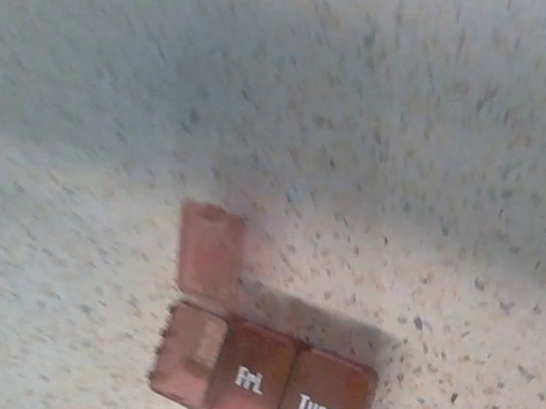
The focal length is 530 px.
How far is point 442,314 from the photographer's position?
194 millimetres

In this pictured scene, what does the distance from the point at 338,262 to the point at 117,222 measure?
0.111 m

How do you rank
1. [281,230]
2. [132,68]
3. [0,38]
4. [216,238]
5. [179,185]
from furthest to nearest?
[0,38] → [132,68] → [179,185] → [281,230] → [216,238]

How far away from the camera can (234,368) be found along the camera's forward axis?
19.6 centimetres

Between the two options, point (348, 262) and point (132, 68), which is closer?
point (348, 262)

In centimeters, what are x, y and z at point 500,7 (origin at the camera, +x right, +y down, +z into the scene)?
(8.9, -7.7, 20.9)

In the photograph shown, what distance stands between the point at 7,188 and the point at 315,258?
177 millimetres

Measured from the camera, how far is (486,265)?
192 mm

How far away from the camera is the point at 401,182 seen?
8.27 inches

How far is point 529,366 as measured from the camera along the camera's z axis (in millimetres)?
180

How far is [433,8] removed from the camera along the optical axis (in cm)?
21.9

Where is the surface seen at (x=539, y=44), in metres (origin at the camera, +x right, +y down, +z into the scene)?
(0.101, -0.060, 0.201)

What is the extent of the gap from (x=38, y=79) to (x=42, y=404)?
16.9cm

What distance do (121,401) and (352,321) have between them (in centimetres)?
11.4

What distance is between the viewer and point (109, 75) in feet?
0.908

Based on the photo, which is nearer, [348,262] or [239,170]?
[348,262]

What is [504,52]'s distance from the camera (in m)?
0.205

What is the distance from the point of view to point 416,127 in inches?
8.36

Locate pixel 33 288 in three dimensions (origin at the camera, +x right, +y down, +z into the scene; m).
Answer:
(-0.121, 0.043, 0.269)

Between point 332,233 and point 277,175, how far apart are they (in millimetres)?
35

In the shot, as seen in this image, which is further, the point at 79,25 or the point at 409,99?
the point at 79,25

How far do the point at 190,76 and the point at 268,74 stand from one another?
0.040 m

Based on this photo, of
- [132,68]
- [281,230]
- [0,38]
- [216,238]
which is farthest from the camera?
[0,38]
